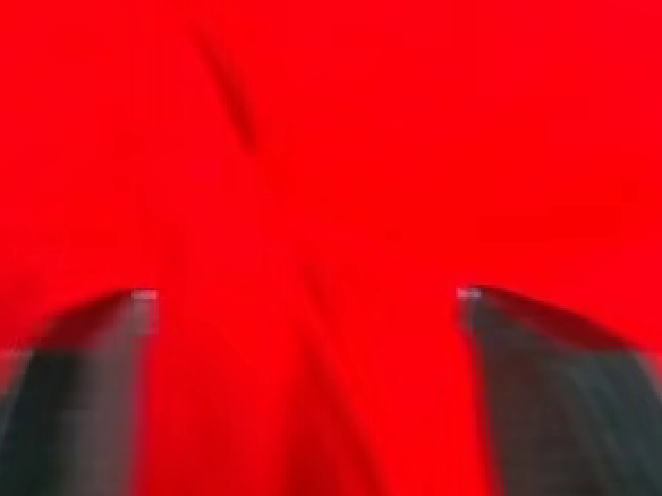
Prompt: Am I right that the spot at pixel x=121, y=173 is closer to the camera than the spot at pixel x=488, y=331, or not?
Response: no

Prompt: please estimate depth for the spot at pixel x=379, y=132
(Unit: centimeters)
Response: It's roughly 18.7 cm from the lens.

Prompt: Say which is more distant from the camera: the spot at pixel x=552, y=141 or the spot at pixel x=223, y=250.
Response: The spot at pixel x=552, y=141 is further away.

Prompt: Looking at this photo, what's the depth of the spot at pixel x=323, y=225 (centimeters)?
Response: Close to 17.5 cm.

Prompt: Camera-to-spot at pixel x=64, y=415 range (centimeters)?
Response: The spot at pixel x=64, y=415 sits about 6.9 cm away.

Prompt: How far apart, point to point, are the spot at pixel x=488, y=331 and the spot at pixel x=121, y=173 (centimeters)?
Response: Around 10.3 cm, point to point.

